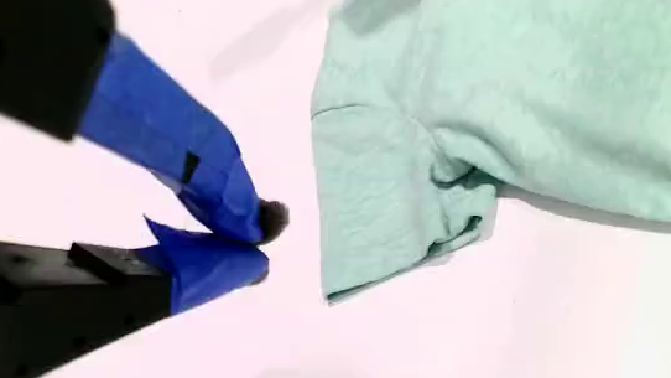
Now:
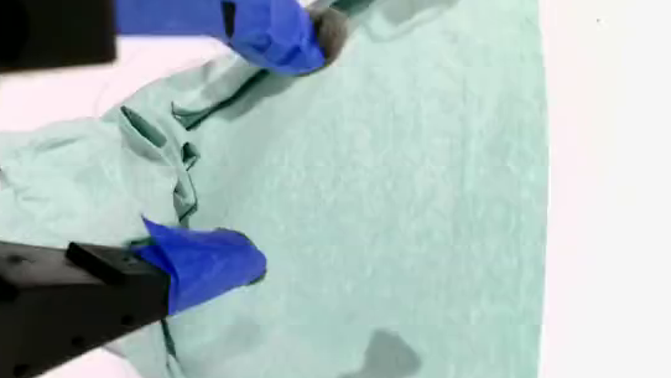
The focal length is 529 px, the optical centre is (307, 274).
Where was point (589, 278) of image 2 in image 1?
out of view
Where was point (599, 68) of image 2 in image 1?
out of view
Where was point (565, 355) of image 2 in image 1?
out of view
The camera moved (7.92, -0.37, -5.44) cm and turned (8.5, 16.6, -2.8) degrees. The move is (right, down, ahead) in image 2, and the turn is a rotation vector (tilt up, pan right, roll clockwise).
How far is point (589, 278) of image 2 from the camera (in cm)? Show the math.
Match in image 1: out of view, so can't triangulate
Depth by eye ≈ 15.3 cm
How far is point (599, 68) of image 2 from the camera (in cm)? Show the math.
Match in image 1: out of view, so can't triangulate
Depth by eye ≈ 18.4 cm
